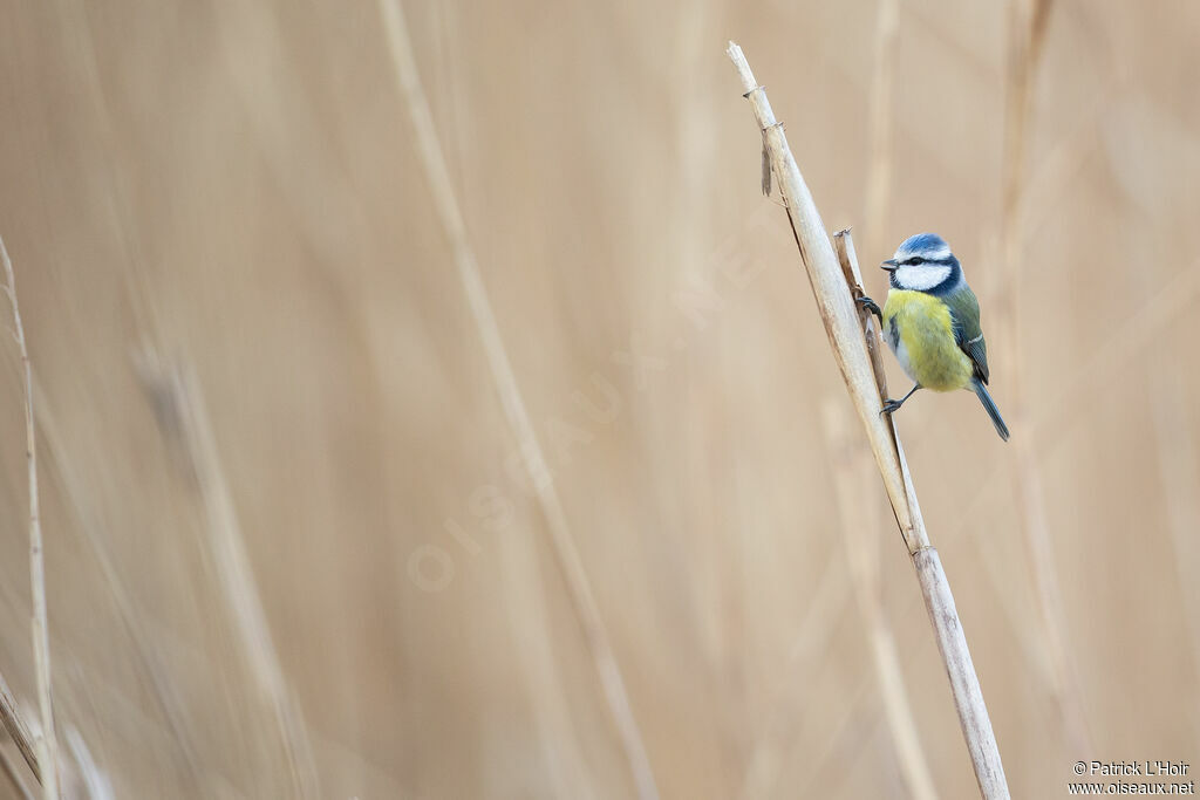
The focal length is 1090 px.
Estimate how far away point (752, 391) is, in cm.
70.0
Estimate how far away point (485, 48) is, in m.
0.703
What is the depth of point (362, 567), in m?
0.722
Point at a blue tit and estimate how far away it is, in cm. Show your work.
Position in the image: (934, 322)
Edge pixels: (905, 241), (1006, 440)
Span in pixels = sqrt((1006 - 905)^2 + (440 - 241)^2) = 223 px
Physical span: about 11.0 cm
Depth = focal length * physical span / span in pixels = 1090 * 11.0 / 223 = 53.8 cm
